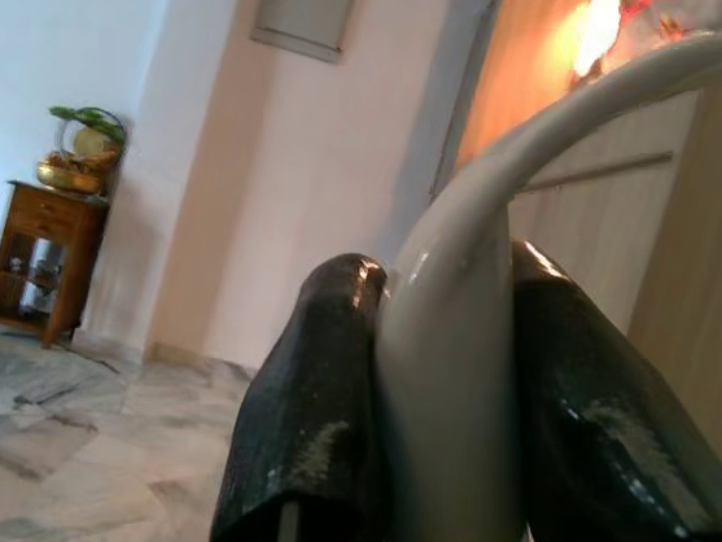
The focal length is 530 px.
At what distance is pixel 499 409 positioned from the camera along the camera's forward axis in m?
0.066

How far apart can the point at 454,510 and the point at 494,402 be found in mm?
14

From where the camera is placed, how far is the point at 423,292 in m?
0.065

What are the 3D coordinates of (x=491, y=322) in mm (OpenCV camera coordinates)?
(16, 6, 67)

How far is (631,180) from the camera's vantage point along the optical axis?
736mm

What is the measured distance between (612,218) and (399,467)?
781 mm

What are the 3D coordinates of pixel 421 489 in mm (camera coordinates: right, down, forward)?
(7, 27, 66)

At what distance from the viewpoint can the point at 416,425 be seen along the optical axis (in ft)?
0.216

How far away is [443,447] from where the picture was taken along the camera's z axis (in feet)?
0.215

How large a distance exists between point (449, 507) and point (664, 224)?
2.297ft

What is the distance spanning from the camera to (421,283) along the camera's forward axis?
65 mm

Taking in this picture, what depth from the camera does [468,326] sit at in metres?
0.066

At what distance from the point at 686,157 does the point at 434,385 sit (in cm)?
73.6

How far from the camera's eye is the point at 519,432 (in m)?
0.066

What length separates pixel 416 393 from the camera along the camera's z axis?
6.5 centimetres

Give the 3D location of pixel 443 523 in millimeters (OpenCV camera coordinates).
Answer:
(10, 31, 66)
